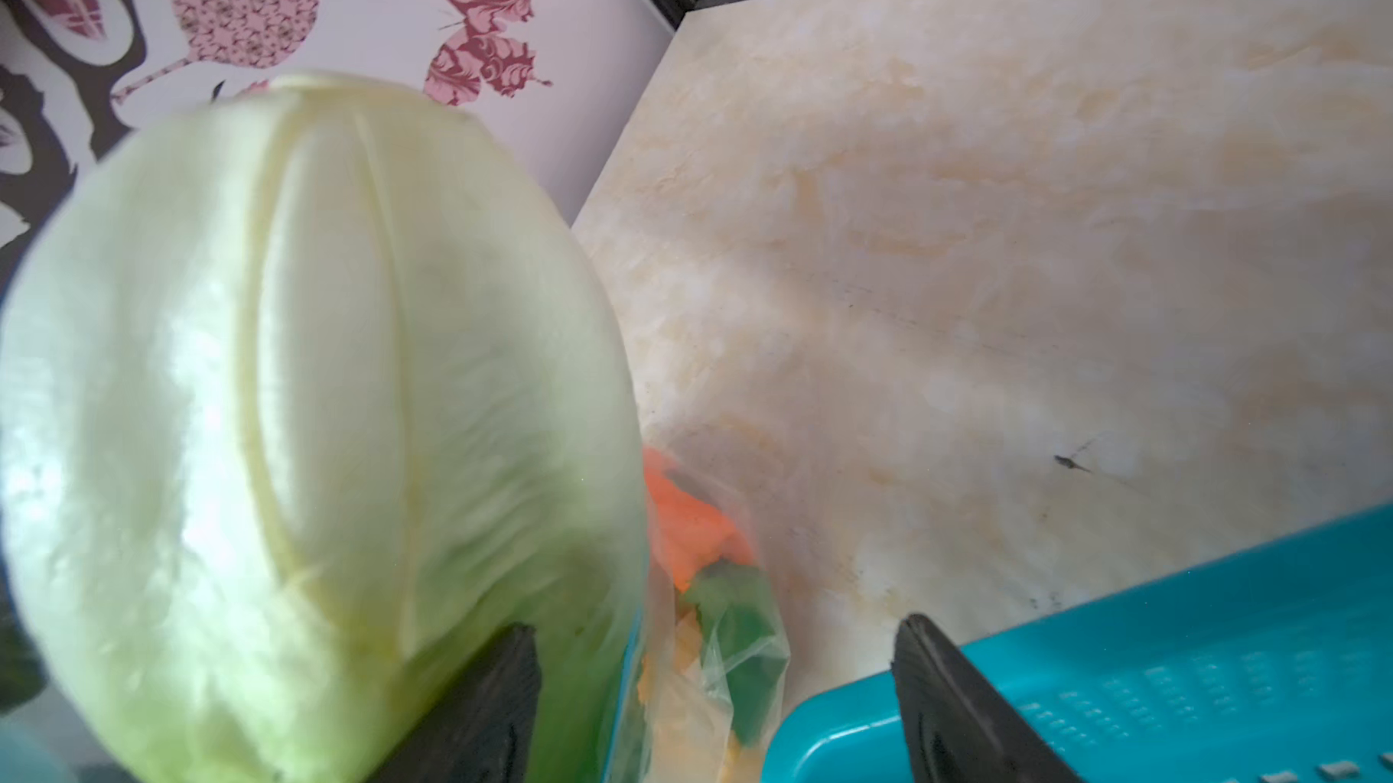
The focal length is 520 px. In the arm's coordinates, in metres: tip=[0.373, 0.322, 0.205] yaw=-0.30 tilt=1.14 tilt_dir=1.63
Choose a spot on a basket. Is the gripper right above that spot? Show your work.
Basket: pixel (1251, 695)
Spot straight below the gripper: (973, 669)
Error right in the picture: about 0.084 m
Error up in the picture: about -0.008 m
Picture right, in the arm's axes = (cos(yaw), sin(yaw)) = (cos(-0.30), sin(-0.30)) = (0.955, -0.296)
Picture up, in the arm's axes = (-sin(yaw), cos(yaw)) = (0.296, 0.955)
Move = error right * picture right + error up * picture up = 0.084 * (0.955, -0.296) + (-0.008) * (0.296, 0.955) = (0.078, -0.033) m
New position = tip + move = (0.373, 0.322) + (0.078, -0.033) = (0.451, 0.289) m
Distance to move = sqrt(0.078^2 + (-0.033)^2) = 0.085 m
Lined up (within 0.02 m)? 0.085 >= 0.02, so no
